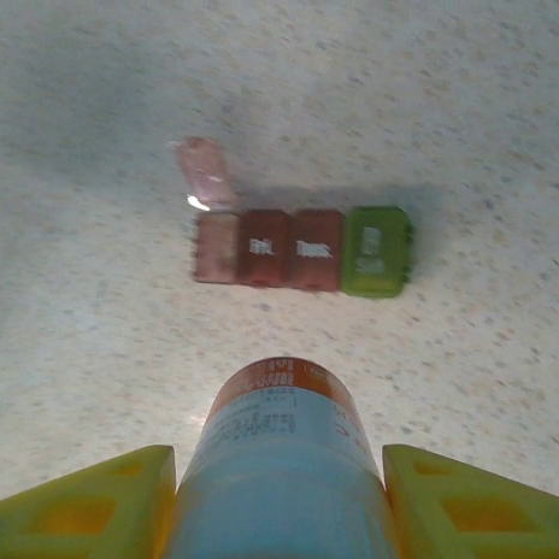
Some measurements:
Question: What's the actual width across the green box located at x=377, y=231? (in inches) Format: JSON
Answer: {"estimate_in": 1}

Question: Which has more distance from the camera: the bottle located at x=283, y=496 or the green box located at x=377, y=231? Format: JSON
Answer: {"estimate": "green box"}

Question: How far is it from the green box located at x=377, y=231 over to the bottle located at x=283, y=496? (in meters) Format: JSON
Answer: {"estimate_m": 0.16}

